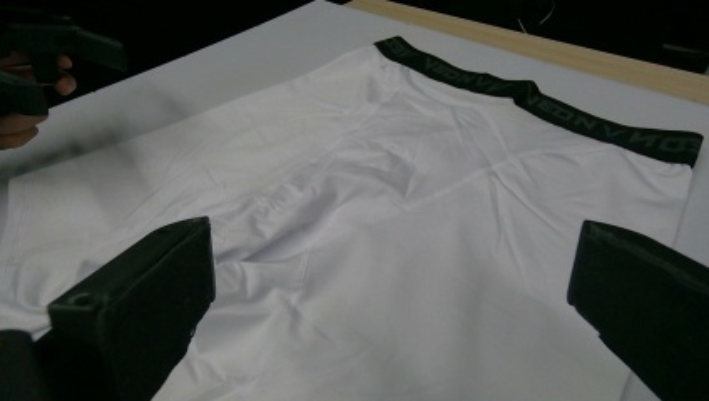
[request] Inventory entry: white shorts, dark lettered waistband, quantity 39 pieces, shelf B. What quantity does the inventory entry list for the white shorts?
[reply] The entry lists 39 pieces.
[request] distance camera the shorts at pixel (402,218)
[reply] 25.6 centimetres
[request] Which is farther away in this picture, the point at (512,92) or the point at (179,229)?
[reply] the point at (512,92)
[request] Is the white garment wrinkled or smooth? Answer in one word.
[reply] Wrinkled
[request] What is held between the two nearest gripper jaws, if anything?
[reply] Nothing, the jaws are apart
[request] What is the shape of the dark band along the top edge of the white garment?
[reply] It is a long, narrow strip with a slight wave in it.
